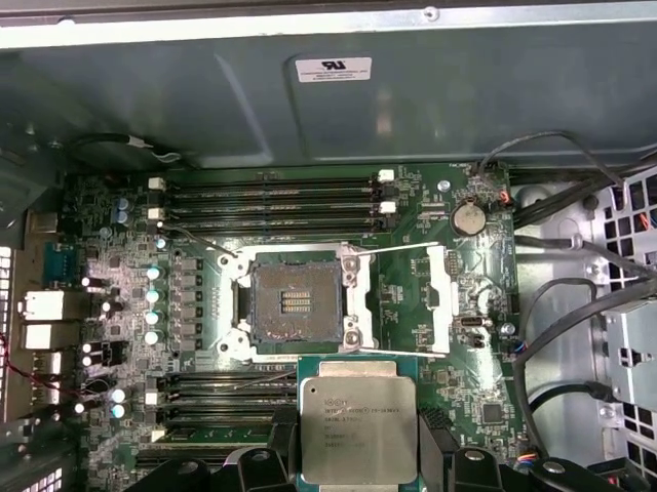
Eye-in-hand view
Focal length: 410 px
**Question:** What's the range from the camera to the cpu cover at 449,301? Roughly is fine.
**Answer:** about 26 cm

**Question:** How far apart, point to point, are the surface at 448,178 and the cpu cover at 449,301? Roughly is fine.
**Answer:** about 8 cm

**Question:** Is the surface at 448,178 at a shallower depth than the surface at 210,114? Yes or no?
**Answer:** no

